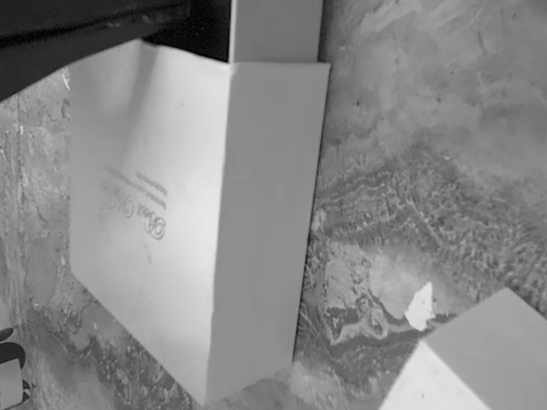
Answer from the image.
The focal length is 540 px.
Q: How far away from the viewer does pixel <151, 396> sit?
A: About 25.5 centimeters
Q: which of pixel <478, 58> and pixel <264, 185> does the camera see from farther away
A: Pixel <264, 185>
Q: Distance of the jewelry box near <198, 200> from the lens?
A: About 14.0 centimeters
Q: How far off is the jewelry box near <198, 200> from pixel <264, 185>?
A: About 1.8 centimeters
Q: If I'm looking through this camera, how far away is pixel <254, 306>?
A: About 15.5 centimeters
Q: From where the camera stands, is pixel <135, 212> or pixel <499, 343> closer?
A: Pixel <499, 343>
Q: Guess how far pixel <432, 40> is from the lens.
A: About 12.4 centimeters
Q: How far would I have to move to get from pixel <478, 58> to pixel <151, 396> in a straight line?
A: About 20.5 centimeters
